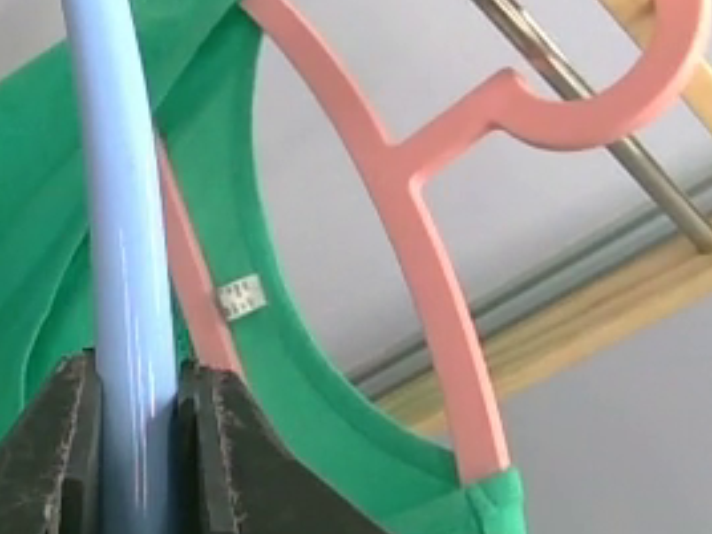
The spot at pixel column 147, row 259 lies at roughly 13.1 centimetres from the camera.
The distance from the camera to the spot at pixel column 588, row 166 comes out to 81.5 centimetres.
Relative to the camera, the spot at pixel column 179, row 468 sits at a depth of 12.0 centimetres.
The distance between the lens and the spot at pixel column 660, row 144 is 80.0 centimetres.
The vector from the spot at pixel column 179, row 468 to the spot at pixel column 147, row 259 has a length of 2.7 centimetres.
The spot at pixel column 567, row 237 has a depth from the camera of 87.0 centimetres.
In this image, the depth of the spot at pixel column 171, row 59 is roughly 47.0 centimetres.
